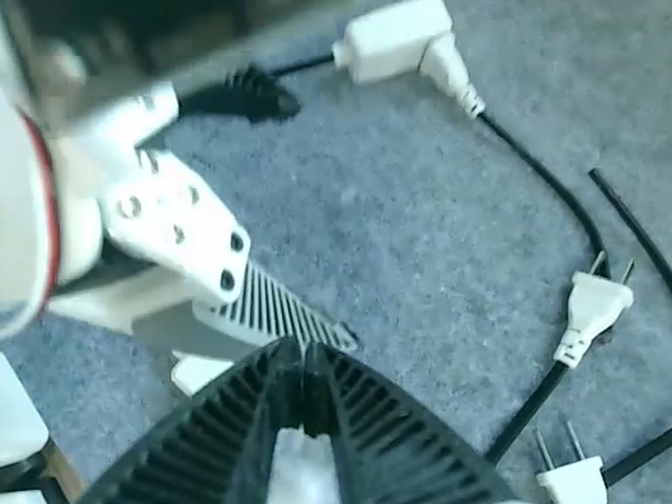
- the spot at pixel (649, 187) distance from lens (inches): 10.5
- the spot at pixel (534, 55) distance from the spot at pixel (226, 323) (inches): 8.9
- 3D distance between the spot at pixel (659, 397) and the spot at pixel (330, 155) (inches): 6.9
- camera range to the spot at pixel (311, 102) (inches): 11.0
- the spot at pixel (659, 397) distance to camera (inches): 9.2
